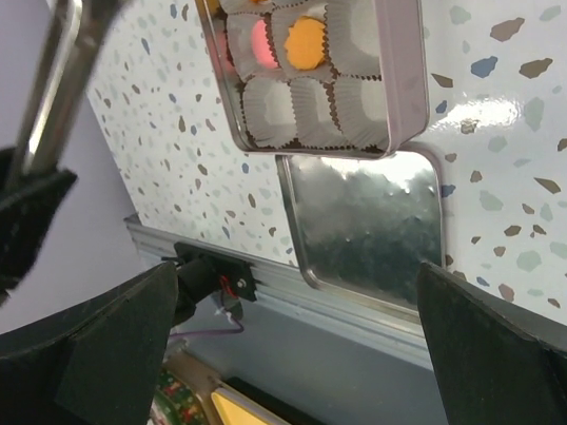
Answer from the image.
end effector lateral offset to the pink cookie at pixel (256, 34) = 0.039 m left
TCP approach offset of the pink cookie at pixel (256, 34) = 0.300 m
